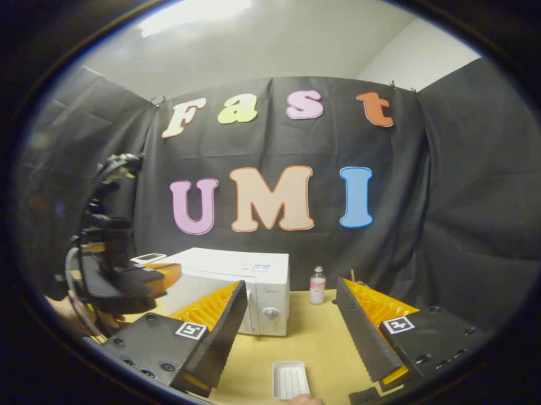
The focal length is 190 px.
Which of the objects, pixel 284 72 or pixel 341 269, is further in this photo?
pixel 284 72

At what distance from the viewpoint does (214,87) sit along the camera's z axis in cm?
88.9

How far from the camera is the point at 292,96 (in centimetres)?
81.0

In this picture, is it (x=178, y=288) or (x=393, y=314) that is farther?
(x=178, y=288)

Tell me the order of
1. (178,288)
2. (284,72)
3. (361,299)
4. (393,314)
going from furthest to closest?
(284,72), (178,288), (361,299), (393,314)

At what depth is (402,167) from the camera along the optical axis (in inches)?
27.16

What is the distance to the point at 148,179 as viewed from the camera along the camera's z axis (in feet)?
2.888

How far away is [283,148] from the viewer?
801mm

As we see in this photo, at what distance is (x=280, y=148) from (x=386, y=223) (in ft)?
2.081

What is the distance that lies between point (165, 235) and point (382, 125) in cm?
132.3

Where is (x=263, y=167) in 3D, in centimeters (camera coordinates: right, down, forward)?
(-3.3, -17.6, 79.3)

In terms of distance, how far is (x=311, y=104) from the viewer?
795 mm

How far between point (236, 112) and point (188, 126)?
11.75 inches

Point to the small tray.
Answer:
(289, 379)

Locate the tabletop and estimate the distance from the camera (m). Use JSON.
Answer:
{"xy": [320, 337], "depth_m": 0.383}

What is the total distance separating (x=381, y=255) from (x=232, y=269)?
0.690 meters

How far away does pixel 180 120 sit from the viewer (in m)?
0.890

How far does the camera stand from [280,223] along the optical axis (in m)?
0.749

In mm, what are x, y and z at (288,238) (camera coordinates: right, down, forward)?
(76, 174, 743)
